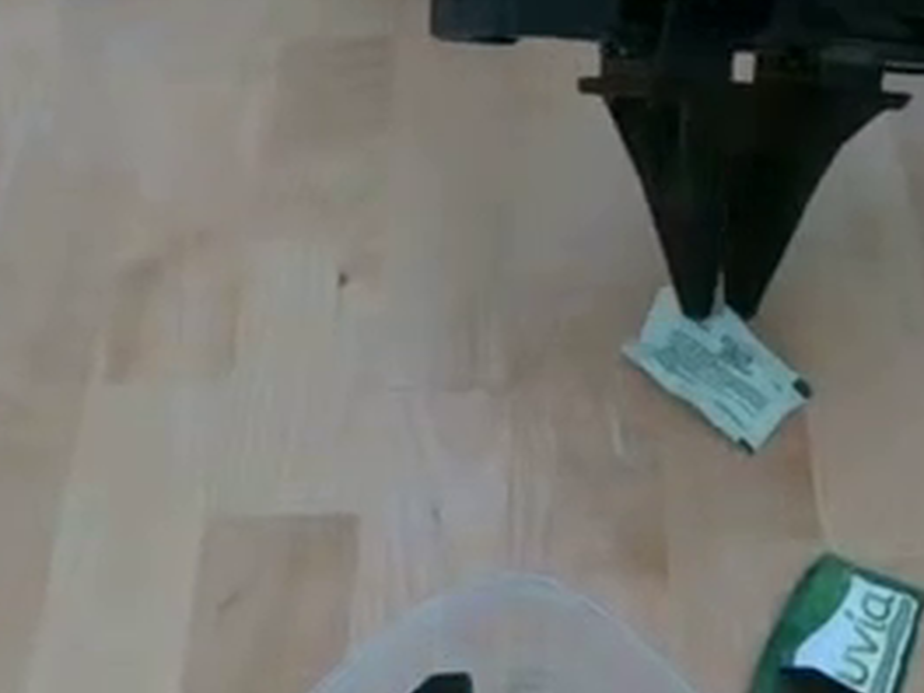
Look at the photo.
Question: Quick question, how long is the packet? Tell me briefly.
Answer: Around 5.6 cm long.

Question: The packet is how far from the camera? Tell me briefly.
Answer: Its depth is about 36.2 cm.

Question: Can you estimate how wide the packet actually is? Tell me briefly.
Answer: 3.3 cm

